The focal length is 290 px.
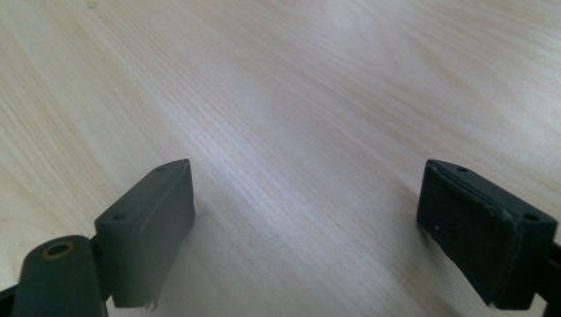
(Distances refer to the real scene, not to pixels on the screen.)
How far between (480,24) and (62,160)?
0.209m

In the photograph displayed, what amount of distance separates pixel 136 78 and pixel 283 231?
0.331ft

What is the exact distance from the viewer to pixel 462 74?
133 millimetres

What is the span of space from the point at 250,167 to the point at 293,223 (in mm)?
28

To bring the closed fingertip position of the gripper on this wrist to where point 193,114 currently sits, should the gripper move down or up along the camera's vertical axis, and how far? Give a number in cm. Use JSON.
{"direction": "up", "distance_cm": 2.6}

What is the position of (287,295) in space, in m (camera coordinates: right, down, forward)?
(0.002, 0.043, 0.090)

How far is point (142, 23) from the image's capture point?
156 mm

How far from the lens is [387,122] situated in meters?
0.121

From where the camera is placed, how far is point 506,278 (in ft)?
0.197

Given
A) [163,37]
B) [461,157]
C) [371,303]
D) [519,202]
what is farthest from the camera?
[163,37]

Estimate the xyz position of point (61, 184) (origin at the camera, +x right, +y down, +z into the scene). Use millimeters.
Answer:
(-85, 10, 110)

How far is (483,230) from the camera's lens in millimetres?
65

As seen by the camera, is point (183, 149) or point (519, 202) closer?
point (519, 202)

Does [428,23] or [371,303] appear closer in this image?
[371,303]

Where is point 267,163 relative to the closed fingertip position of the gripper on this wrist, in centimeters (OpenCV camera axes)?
(-1.4, -0.5, 0.1)

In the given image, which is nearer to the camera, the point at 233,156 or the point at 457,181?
the point at 457,181

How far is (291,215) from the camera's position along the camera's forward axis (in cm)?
10.3

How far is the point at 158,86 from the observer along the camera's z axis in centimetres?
13.3

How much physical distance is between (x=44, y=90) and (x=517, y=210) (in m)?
0.182

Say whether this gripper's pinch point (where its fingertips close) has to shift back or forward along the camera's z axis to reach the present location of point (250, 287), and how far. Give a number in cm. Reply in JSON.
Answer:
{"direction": "back", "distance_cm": 2.1}

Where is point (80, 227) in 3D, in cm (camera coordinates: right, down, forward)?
(-7.2, 2.5, 10.2)

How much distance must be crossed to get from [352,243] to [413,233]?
0.071ft

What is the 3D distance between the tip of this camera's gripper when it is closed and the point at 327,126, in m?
0.024

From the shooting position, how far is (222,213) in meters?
0.104

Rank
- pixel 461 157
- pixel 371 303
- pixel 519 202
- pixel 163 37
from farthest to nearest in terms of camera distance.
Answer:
1. pixel 163 37
2. pixel 461 157
3. pixel 371 303
4. pixel 519 202

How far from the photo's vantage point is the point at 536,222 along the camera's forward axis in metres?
0.056

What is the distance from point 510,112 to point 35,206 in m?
0.194
